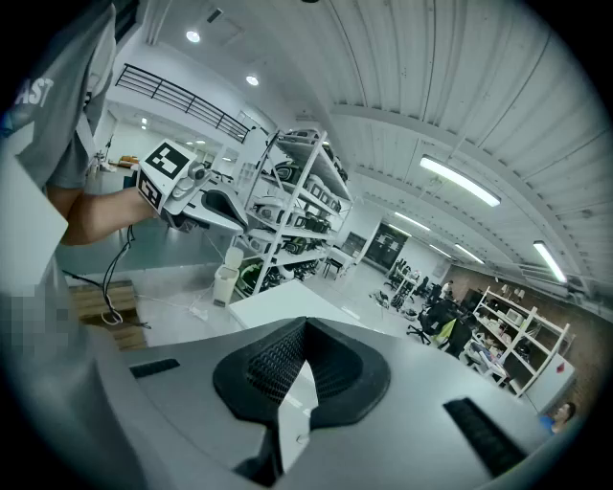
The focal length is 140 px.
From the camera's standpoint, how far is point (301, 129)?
1.231 m

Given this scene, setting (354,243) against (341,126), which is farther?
(354,243)

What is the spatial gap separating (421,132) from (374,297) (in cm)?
382.2

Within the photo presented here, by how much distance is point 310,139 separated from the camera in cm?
117.9

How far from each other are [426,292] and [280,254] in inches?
266.85

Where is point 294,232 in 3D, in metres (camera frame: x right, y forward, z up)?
(-0.126, 1.530, 0.131)

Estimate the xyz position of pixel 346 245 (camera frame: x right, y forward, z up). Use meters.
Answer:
(1.698, 6.029, -0.050)

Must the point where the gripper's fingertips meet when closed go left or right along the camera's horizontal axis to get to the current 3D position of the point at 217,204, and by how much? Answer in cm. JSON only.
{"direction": "left", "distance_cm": 15.8}

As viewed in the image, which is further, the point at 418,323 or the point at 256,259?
the point at 418,323

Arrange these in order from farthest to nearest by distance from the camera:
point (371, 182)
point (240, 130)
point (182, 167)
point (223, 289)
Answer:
point (240, 130) → point (371, 182) → point (223, 289) → point (182, 167)

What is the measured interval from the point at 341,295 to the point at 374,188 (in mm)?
3586

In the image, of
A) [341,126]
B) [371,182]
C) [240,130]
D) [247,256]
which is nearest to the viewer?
[247,256]

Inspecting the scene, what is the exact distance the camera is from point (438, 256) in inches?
194.95

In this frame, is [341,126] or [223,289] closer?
[223,289]

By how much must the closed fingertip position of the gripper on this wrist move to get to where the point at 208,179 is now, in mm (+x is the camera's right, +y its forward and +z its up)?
(-171, 114, 171)

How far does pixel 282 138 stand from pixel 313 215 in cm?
107.4

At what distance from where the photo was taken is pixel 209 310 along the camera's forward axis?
4.070ft

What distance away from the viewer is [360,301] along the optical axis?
307.8 cm

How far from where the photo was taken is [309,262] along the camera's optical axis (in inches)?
116.46

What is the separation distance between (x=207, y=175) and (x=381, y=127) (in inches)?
101.14

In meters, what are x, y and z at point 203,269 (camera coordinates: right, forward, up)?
(-1.263, 1.548, -0.309)

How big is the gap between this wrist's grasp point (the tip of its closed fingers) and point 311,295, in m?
0.970

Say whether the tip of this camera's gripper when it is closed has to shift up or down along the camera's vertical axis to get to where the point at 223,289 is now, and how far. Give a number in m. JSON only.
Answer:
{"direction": "down", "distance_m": 0.395}

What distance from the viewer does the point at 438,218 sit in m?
3.454

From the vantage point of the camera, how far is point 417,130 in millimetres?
1151

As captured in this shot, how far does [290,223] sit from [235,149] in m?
6.672

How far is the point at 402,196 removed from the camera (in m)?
3.748
